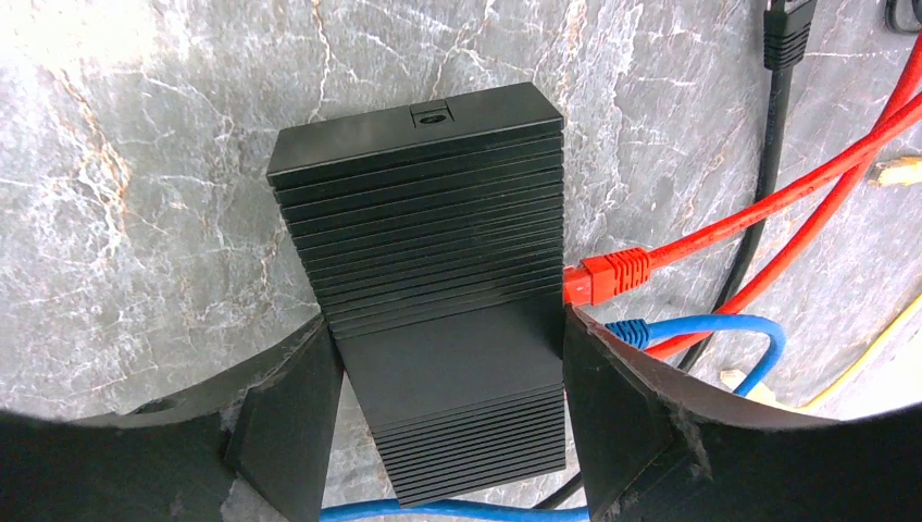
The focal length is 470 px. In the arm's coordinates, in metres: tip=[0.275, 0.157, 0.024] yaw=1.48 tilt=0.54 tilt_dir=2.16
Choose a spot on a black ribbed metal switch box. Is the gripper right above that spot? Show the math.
Black ribbed metal switch box: at (418, 187)
Where the gripper would land: (453, 315)
Gap right in the image ≈ -0.015 m
Gap up in the image ≈ 0.051 m
Image right, in the arm's axes = (cos(yaw), sin(yaw)) = (cos(1.48), sin(1.48)) = (0.091, 0.996)
Image up, in the arm's axes = (-sin(yaw), cos(yaw)) = (-0.996, 0.091)
Move = gap right × image right + gap up × image up = -0.015 × (0.091, 0.996) + 0.051 × (-0.996, 0.091) = (-0.052, -0.010) m
Goal = tip + move = (0.275, 0.157) + (-0.052, -0.010) = (0.223, 0.147) m
Distance to move = √((-0.052)² + (-0.010)²) = 0.053 m
Lined up (within 0.02 m)? 0.053 ≥ 0.02, so no
